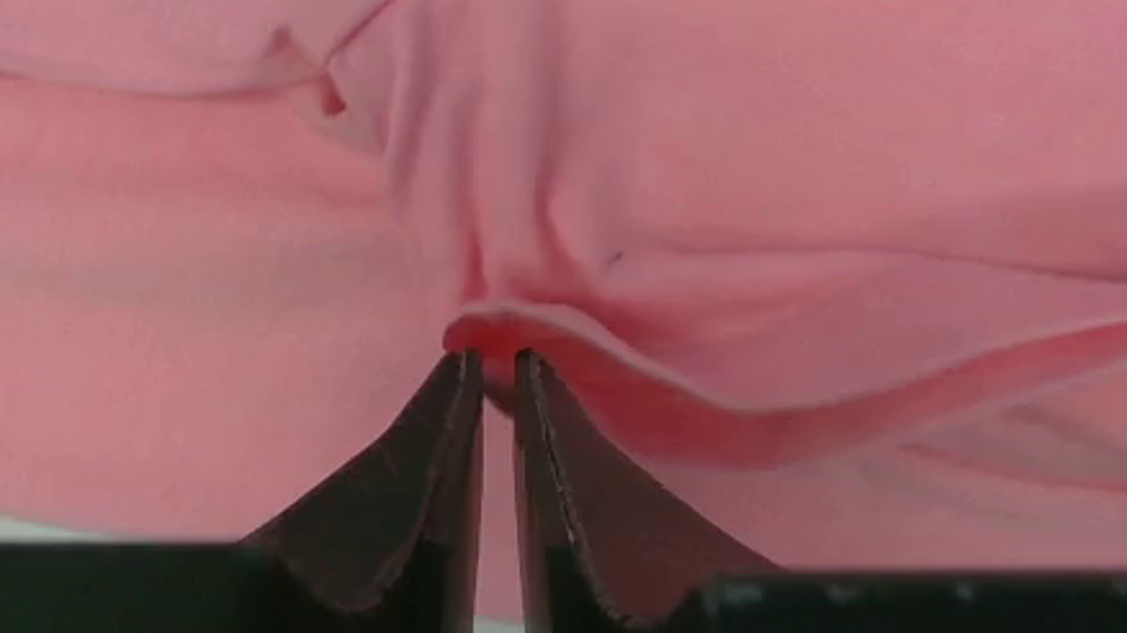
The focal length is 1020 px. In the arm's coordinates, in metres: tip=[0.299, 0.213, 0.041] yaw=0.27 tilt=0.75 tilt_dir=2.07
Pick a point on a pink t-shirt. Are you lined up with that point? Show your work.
Pink t-shirt: pixel (194, 27)
Going straight down, the gripper lands at: (494, 382)
Gap right in the picture ≈ -0.057 m
Gap up in the picture ≈ 0.054 m
Picture right, in the arm's axes = (cos(yaw), sin(yaw)) = (cos(0.27), sin(0.27)) = (0.964, 0.267)
Picture up, in the arm's axes = (-sin(yaw), cos(yaw)) = (-0.267, 0.964)
Move = gap right · picture right + gap up · picture up = -0.057 · (0.964, 0.267) + 0.054 · (-0.267, 0.964) = (-0.069, 0.037) m
Target = tip + move = (0.299, 0.213) + (-0.069, 0.037) = (0.230, 0.250) m
Length of the move = √((-0.069)² + 0.037²) = 0.078 m
Lined up (within 0.02 m)? 0.078 ≥ 0.02, so no
